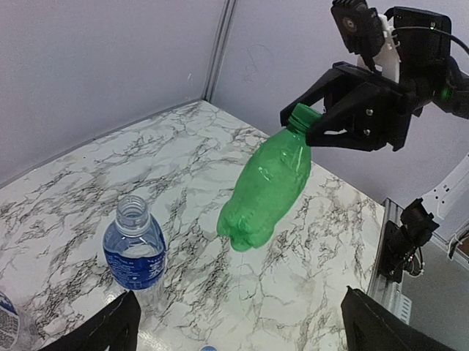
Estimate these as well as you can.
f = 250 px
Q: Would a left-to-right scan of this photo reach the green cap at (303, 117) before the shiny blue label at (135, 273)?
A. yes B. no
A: B
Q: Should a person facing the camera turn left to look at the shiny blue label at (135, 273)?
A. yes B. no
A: B
